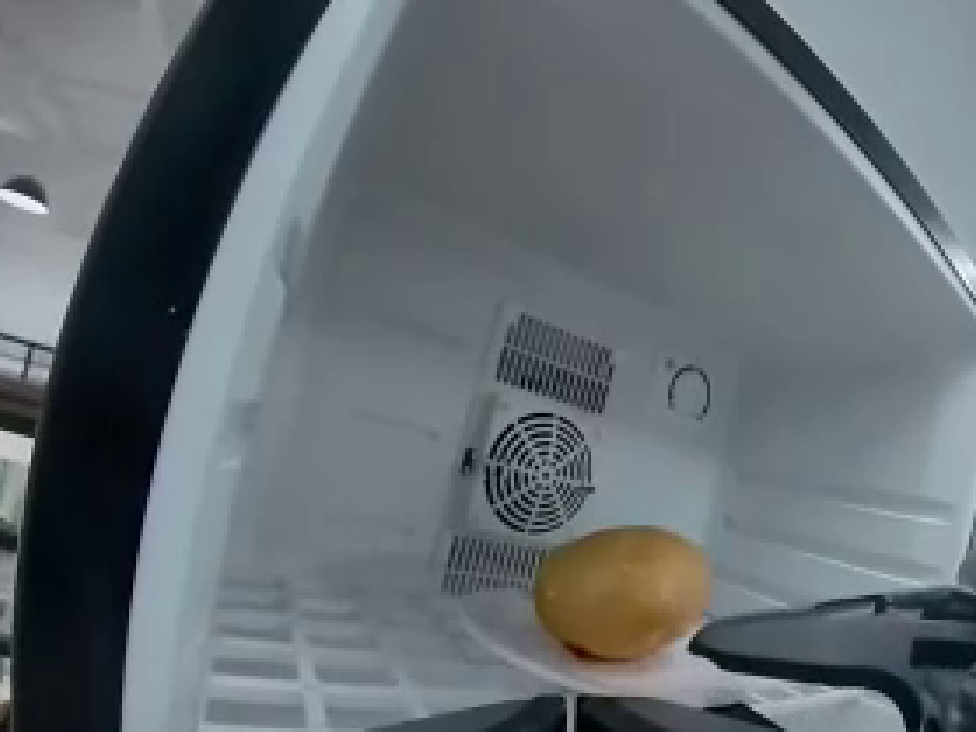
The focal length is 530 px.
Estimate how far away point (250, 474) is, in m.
0.261
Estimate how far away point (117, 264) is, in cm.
6.9
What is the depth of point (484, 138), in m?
0.207
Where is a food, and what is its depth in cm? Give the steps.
Location: (620, 593)
Edges: (533, 593), (708, 593)
Size in the image = 708 - 533 = 175 px
Physical size ≈ 8.1 cm
Depth = focal length × physical size / size in the image = 530 × 8.1 / 175 = 24.5 cm
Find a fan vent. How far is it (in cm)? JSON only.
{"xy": [550, 362], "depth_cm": 35.4}
